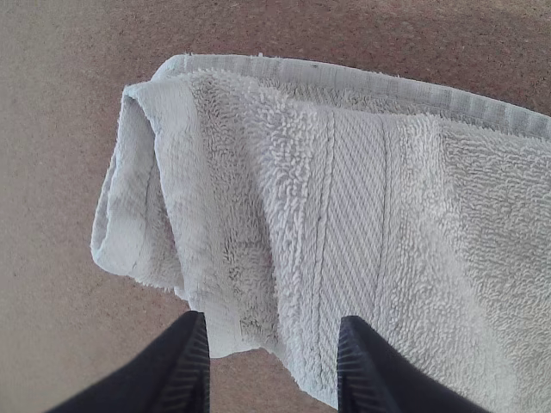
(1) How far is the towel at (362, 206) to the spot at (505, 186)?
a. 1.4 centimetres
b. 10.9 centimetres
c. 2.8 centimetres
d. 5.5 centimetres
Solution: d
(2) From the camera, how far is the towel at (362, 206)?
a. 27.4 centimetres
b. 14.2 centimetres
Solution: b
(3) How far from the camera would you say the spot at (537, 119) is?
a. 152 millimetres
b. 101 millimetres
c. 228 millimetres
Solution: a
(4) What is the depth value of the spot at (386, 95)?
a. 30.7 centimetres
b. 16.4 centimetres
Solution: b
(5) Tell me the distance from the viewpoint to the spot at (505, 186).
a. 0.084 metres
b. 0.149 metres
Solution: b
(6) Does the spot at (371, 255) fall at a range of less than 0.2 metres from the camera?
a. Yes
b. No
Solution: a
